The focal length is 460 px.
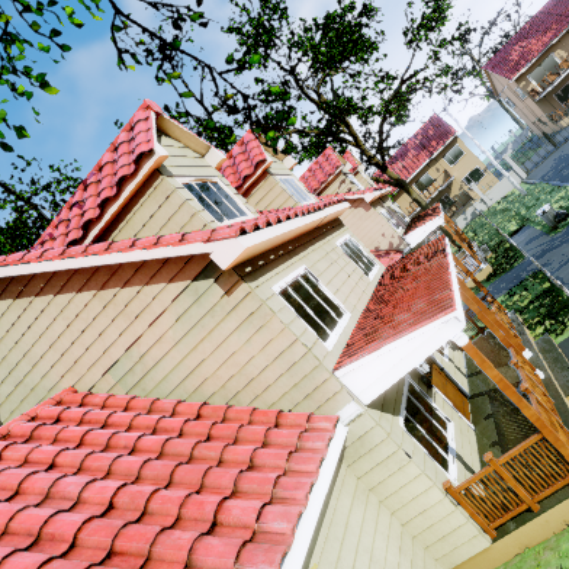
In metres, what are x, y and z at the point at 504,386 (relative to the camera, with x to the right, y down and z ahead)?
(3.10, 1.43, 6.29)

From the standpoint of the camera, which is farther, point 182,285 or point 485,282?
point 485,282

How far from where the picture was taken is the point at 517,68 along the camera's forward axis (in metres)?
41.9

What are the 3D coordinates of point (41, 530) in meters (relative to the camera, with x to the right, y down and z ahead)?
(-2.49, 2.55, 5.20)

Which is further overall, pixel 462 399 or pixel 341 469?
pixel 462 399

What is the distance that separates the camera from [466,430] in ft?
30.9

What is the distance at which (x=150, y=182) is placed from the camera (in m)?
7.69

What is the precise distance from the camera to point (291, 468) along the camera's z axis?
5.93 meters

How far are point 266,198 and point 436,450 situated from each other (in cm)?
752

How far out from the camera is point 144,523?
5250mm

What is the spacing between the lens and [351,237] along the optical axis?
13.9 metres

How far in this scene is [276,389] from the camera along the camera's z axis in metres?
7.34

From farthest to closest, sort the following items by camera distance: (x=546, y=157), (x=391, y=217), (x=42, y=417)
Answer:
1. (x=546, y=157)
2. (x=391, y=217)
3. (x=42, y=417)

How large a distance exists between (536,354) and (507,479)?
4.55 metres

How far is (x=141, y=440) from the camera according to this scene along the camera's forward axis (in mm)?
6707

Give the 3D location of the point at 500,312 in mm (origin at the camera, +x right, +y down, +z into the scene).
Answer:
(5912, 767, 12180)

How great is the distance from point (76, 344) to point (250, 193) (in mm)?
6000

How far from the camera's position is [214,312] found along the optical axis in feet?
24.2

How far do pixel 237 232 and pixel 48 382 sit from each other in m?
4.67

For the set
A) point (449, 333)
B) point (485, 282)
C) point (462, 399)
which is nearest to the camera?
point (449, 333)

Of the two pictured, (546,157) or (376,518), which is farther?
(546,157)

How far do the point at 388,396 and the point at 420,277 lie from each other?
9.71 feet

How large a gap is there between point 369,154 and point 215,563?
33929mm
